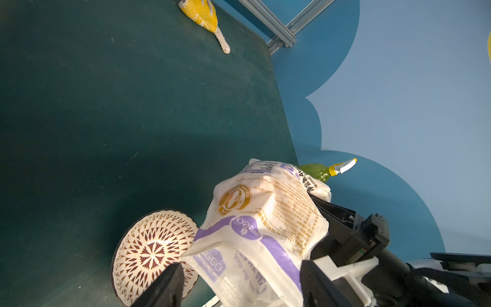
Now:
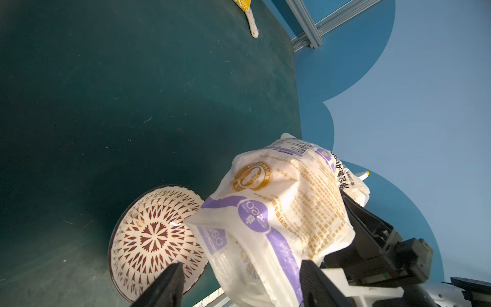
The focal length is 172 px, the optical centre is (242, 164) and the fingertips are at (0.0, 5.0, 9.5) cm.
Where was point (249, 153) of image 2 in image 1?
[227, 181]
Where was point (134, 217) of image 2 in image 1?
[131, 242]
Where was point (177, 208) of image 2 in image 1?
[169, 227]
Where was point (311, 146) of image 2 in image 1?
[276, 163]
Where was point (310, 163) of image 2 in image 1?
[279, 176]
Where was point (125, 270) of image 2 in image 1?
[129, 287]
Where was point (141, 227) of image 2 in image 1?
[140, 249]
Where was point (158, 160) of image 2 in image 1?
[148, 188]
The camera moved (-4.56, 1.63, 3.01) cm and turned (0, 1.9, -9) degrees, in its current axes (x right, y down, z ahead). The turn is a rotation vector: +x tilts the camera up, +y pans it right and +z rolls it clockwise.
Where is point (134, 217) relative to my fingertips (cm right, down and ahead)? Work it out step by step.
Match in image 1: (131, 242)
Lens distortion: small
Without the rotation = (131, 242) rotated by (0, -1.9, 9) degrees = (112, 225)
Parallax in x = 112 - 134 = -22 px
Pixels from centre = 112 - 242 = -130 px
Depth = (focal length * move right - pixels from centre * move ahead) / parallax = (172 * (-4.56) - (-130) * 3.01) / (-22) = (-784.32 - (-391.3)) / (-22) = -393.02 / (-22) = 17.9 cm
Right of the camera ~ -11.3 cm
Down from the camera ~ 5.2 cm
From the fingertips = (right, down, depth) - fingertips = (-11.3, 5.2, 17.9) - (0.0, 5.0, 9.5) = (-11.3, 0.2, 8.4) cm
Would the fingertips close on that exact spot? no
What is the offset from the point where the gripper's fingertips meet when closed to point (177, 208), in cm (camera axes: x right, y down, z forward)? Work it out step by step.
Match in image 1: (169, 227)
Lens distortion: small
Without the rotation = (169, 227) rotated by (0, -1.9, 9) degrees = (153, 215)
Parallax in x = 153 - 177 = -24 px
Pixels from centre = 153 - 242 = -89 px
Depth = (focal length * move right - pixels from centre * move ahead) / parallax = (172 * (-4.56) - (-89) * 3.01) / (-24) = (-784.32 - (-267.89)) / (-24) = -516.43 / (-24) = 21.5 cm
Right of the camera ~ -8.1 cm
Down from the camera ~ 5.2 cm
From the fingertips = (right, down, depth) - fingertips = (-8.1, 5.2, 21.5) - (0.0, 5.0, 9.5) = (-8.1, 0.2, 12.0) cm
Would the fingertips close on that exact spot? no
